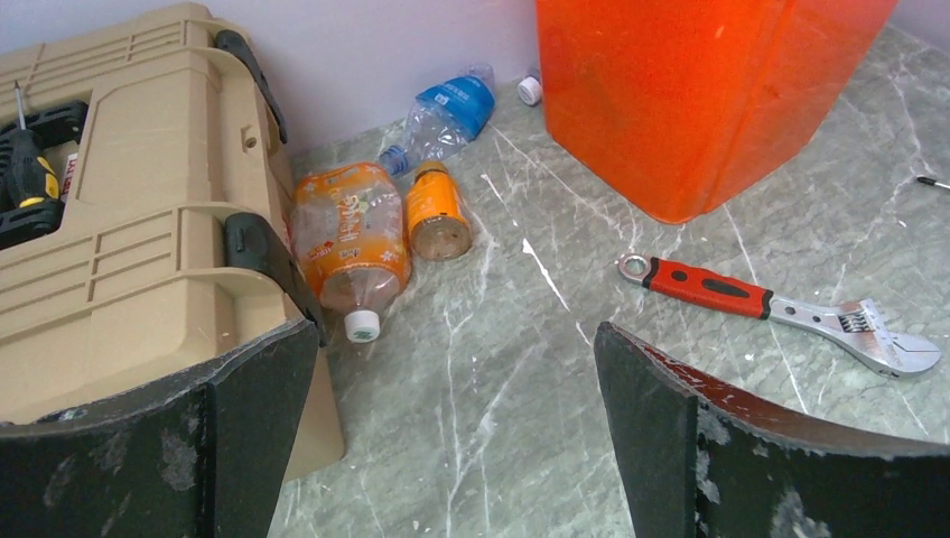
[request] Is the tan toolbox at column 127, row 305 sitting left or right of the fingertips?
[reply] left
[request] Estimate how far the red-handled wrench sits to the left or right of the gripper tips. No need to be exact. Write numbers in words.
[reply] right by three hundred forty-four millimetres
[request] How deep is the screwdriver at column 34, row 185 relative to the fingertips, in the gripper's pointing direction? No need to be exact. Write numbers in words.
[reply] one hundred sixty-one millimetres
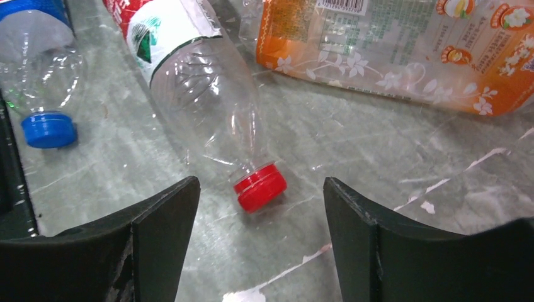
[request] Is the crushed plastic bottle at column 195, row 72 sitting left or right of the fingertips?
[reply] left
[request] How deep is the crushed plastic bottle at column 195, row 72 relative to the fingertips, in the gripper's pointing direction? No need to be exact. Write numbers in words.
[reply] fifty-nine millimetres
